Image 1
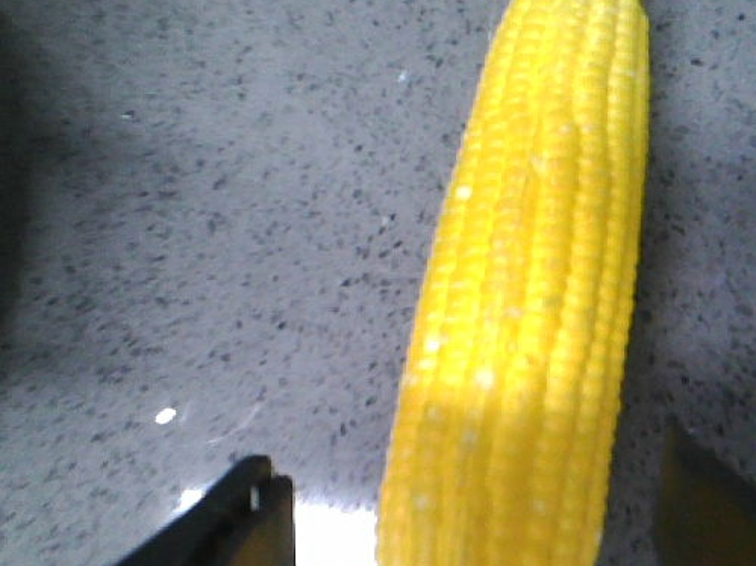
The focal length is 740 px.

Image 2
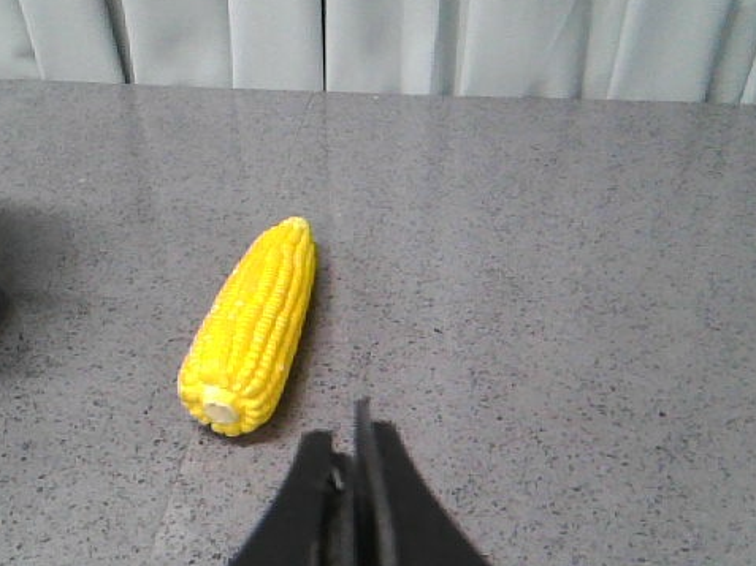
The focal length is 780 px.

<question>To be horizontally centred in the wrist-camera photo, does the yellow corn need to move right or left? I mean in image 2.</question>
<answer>right</answer>
